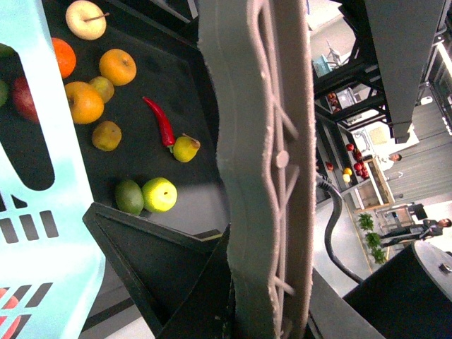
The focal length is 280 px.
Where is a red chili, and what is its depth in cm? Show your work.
Pixel: (161, 122)
Opposite edges: (152, 100), (172, 146)
Size in the image = √((172 - 152)² + (146 - 100)²) = 50 px
Physical size ≈ 13.0 cm
Depth = focal length · physical size / size in the image = 280 · 13.0 / 50 = 72.8 cm
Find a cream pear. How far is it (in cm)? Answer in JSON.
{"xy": [85, 18], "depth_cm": 59.1}
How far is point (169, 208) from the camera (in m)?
0.668
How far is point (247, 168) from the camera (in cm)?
6.3
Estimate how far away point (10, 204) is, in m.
0.243
